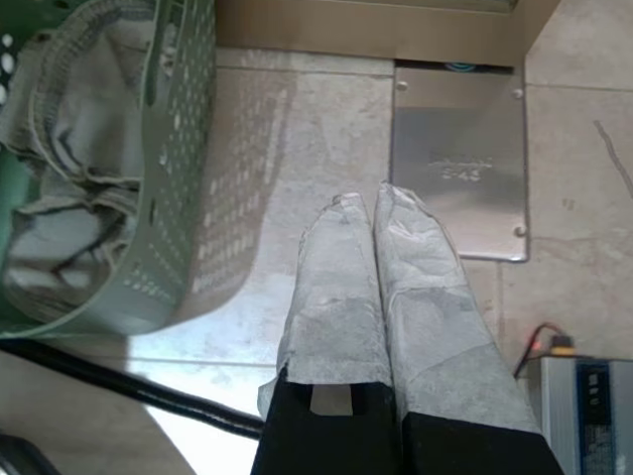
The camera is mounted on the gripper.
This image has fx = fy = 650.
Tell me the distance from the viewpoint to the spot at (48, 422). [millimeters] 680 mm
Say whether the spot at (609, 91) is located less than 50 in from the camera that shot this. Yes
